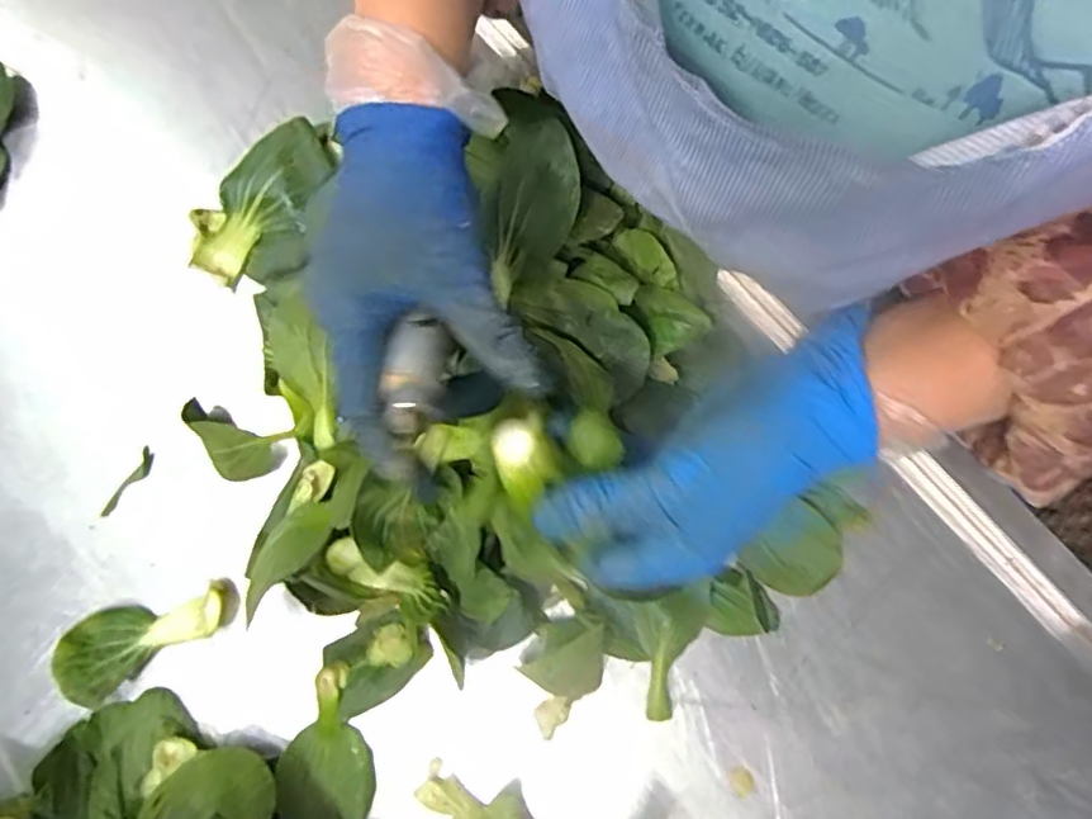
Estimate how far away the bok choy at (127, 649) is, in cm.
39.8
